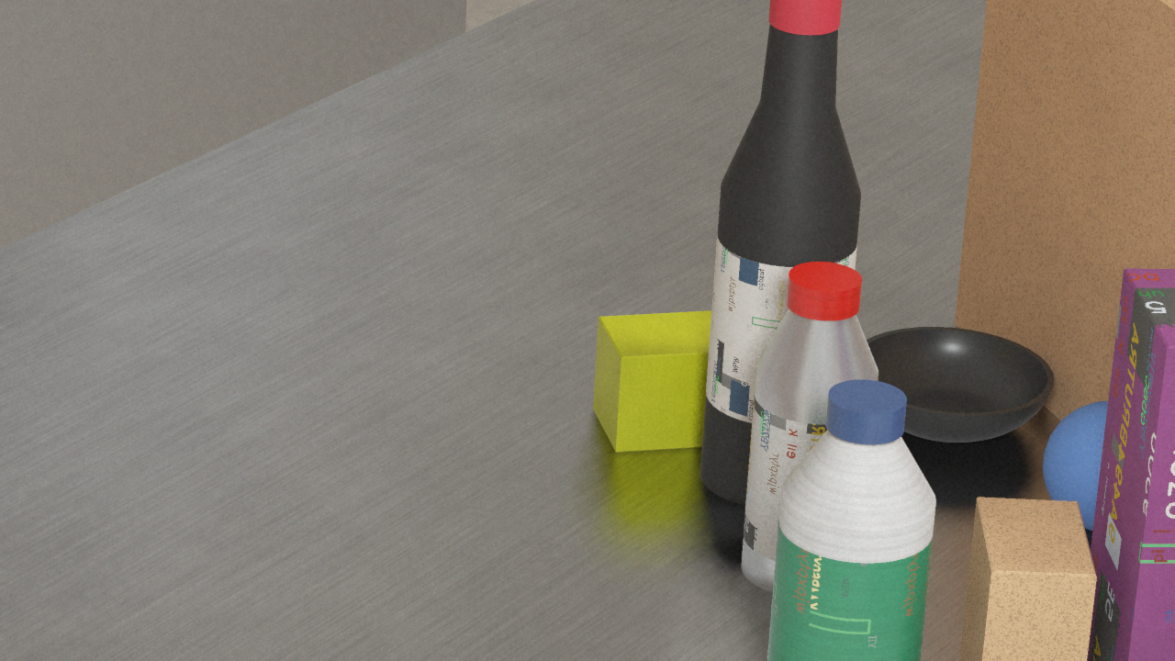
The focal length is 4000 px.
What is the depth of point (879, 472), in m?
1.517
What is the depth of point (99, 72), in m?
2.844
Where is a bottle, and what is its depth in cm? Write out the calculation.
Pixel: (775, 222)
Opposite edges: (716, 246), (856, 257)
Span in pixels = √((856 - 716)² + (257 - 246)²) = 140 px
Actual span ≈ 6.0 cm
Distance from the camera = focal length × actual span / span in pixels = 4000 × 6.0 / 140 = 171.4 cm
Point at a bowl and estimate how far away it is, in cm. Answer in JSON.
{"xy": [961, 381], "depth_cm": 184.7}
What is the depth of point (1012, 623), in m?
1.536
